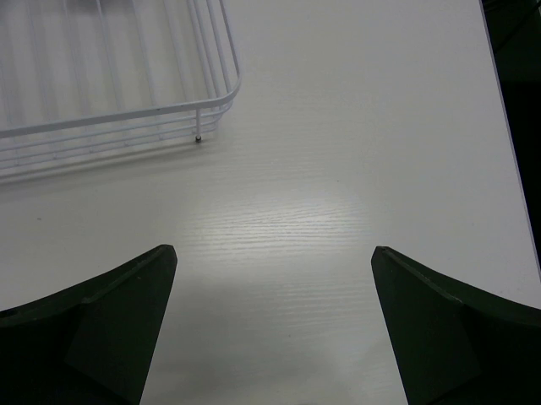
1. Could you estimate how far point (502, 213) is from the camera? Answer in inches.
~14.5 in
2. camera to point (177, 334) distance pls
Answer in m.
~0.291 m
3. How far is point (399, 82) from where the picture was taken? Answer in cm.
~37.6 cm
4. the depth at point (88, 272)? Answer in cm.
~28.8 cm
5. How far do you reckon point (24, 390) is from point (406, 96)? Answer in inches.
~15.8 in
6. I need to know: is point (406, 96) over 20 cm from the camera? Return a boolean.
true
